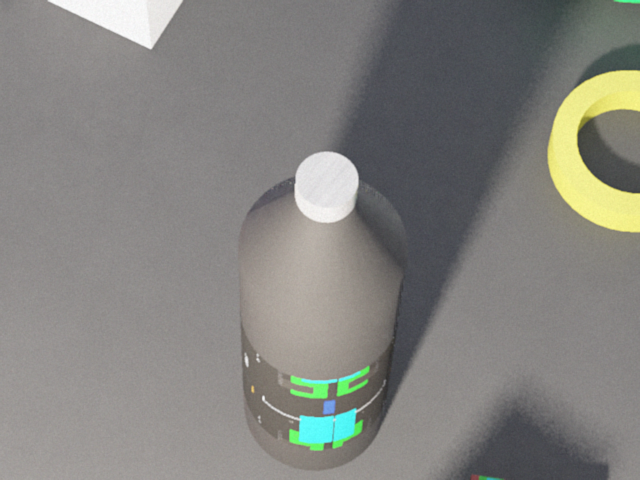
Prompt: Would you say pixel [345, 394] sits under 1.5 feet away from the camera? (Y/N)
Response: N

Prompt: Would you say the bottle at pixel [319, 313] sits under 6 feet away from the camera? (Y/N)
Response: Y

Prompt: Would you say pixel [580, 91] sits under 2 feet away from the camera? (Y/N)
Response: N

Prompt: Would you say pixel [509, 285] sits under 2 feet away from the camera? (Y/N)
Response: N

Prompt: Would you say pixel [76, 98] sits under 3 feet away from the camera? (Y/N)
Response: N

